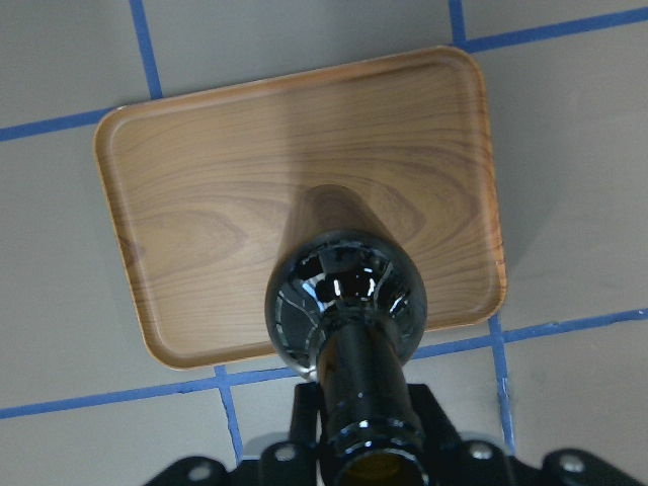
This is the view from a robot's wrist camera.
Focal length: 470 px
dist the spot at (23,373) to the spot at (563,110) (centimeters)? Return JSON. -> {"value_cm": 51}
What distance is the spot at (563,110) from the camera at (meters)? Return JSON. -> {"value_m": 0.37}
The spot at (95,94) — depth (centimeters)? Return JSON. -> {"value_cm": 38}
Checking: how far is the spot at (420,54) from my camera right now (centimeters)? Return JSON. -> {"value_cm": 36}
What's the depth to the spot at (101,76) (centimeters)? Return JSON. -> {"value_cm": 37}
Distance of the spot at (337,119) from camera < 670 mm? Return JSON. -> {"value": true}
